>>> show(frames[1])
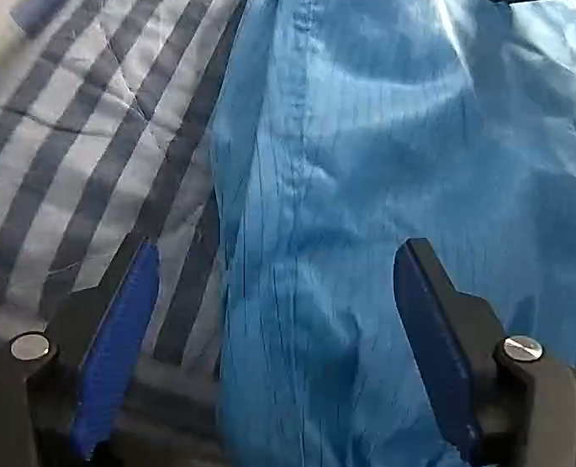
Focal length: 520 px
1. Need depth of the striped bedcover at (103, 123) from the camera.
18.2 cm
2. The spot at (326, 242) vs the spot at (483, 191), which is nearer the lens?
the spot at (326, 242)
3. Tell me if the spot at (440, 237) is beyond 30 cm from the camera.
nope
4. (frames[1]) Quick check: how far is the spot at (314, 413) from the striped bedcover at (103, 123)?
12.7 cm
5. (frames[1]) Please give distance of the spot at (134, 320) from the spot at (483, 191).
17.6 cm
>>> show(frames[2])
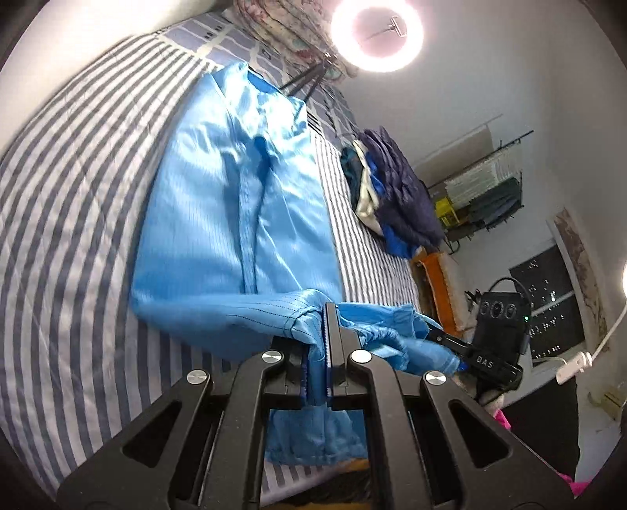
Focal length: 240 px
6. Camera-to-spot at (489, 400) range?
14.5 cm
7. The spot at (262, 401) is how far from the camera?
6.1 cm
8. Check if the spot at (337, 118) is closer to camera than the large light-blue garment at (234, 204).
nope
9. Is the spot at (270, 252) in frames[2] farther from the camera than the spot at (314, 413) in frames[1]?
yep
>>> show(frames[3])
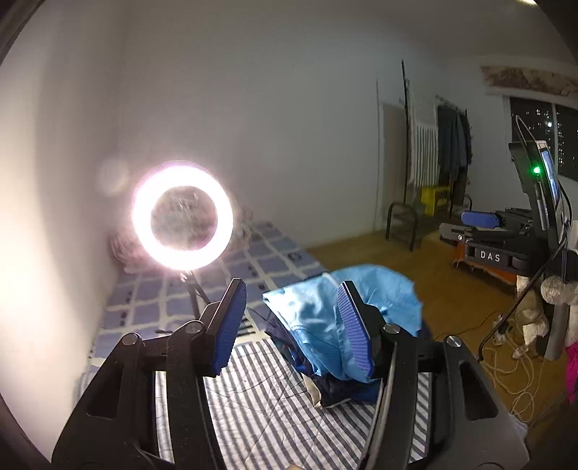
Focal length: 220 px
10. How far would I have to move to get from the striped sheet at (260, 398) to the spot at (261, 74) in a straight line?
171.6 cm
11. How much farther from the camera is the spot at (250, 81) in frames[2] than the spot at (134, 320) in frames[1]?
35.6 cm
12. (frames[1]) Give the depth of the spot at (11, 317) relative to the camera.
15.0 cm
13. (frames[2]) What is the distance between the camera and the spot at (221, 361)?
20.2 cm
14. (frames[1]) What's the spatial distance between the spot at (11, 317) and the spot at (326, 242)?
10.9 cm
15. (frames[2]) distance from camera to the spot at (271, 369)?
7.3 cm
